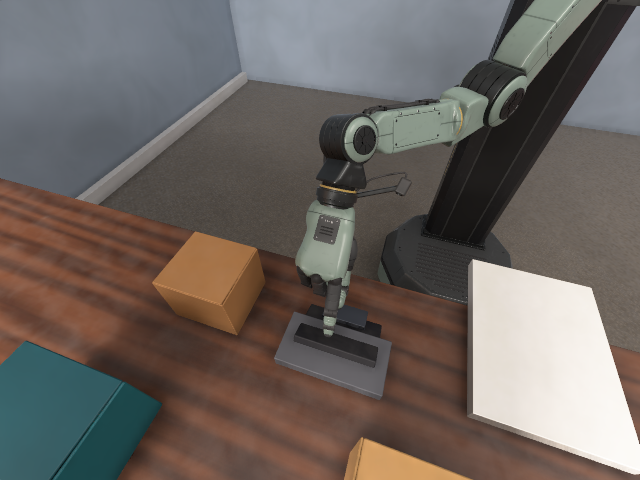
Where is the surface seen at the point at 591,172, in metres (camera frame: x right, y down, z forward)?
(1.935, -0.481, 2.109)

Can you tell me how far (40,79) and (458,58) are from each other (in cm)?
281.9

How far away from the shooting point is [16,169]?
1501 millimetres

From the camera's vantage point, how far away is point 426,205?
1.880m

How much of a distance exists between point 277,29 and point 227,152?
1.387 meters

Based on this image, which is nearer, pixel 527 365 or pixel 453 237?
pixel 527 365

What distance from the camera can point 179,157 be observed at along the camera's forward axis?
222.0cm

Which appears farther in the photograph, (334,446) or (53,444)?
(334,446)

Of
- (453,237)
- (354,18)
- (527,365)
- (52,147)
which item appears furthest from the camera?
(354,18)

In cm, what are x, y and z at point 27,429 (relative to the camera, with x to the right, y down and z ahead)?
(-33.2, 21.5, 33.6)

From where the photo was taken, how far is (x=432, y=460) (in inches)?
16.44

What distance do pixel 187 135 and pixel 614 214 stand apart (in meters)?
3.049

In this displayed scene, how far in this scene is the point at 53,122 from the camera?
1.605m

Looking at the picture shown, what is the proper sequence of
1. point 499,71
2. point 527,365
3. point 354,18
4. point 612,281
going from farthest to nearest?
point 354,18
point 612,281
point 499,71
point 527,365

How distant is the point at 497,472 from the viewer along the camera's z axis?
1.342 ft

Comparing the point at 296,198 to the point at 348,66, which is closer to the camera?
the point at 296,198

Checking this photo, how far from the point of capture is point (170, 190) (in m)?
1.971

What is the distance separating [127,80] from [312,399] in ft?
7.666

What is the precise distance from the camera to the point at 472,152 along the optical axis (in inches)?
40.27

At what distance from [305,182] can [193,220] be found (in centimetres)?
75.9

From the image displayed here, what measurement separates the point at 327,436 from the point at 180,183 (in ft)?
6.471

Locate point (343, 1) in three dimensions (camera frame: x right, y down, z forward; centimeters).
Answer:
(19.2, -194.8, 241.7)

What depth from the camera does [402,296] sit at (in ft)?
1.933
